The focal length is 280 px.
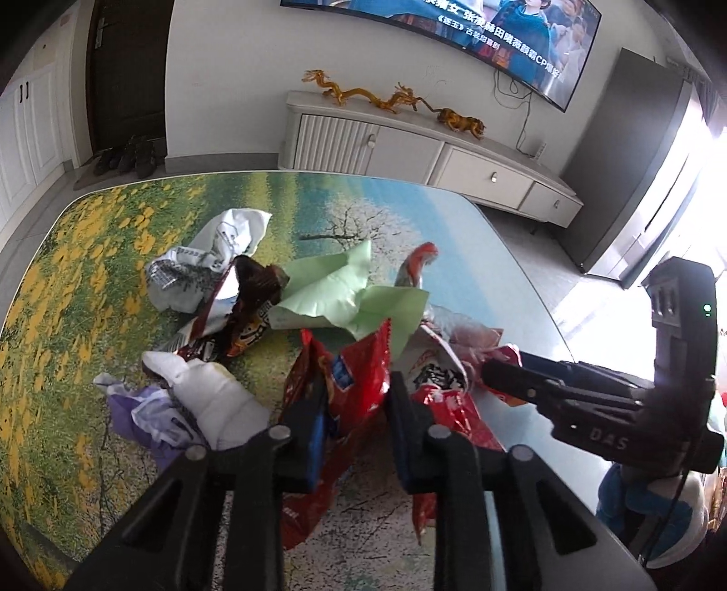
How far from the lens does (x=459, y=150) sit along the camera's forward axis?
999 mm

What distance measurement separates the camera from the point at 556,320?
1.04 meters

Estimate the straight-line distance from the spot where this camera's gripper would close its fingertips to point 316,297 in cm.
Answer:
4.7

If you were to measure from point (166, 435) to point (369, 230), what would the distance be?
23.4 cm

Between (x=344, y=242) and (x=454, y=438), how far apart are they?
7.84 inches

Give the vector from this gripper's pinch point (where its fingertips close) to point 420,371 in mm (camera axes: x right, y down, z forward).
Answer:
(32, -1, 11)

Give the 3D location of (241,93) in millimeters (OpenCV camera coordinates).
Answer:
(-502, -902, 849)

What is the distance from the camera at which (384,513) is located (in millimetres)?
120

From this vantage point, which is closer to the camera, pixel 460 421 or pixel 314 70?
pixel 460 421

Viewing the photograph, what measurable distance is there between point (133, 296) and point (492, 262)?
345 millimetres

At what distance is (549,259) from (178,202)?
1766 millimetres

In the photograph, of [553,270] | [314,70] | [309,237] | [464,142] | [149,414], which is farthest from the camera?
[553,270]

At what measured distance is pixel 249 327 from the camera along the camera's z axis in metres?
0.15

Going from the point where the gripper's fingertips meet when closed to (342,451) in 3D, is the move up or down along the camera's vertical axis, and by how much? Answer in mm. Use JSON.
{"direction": "down", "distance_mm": 17}

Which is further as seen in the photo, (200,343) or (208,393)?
(200,343)

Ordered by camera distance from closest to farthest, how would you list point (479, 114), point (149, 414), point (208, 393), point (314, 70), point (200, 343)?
point (149, 414), point (208, 393), point (200, 343), point (314, 70), point (479, 114)

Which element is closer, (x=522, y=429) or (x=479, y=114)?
(x=522, y=429)

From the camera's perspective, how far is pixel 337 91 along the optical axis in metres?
0.84

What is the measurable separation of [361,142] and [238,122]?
0.58 meters

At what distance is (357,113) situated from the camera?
82.0 cm

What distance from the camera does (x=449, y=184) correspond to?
1.15m

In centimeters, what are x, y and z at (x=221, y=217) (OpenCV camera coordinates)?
(-8.9, -5.7, 15.7)

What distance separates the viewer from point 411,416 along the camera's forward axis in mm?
88

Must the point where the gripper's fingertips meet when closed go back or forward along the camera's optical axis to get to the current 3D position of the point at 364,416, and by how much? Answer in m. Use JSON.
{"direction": "back", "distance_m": 0.038}

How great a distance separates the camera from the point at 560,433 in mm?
93

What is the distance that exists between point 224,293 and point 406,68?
4.248 feet

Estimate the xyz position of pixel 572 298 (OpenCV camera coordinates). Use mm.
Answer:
(1170, -44, 1213)
